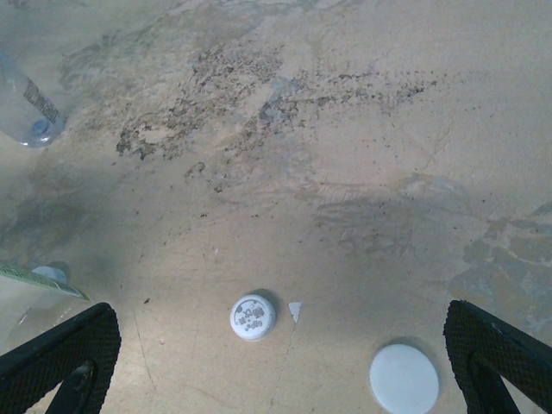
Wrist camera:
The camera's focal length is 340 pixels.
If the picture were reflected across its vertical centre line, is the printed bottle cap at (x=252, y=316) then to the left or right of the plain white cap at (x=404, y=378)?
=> Right
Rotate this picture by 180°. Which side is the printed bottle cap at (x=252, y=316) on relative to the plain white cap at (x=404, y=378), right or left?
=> Right
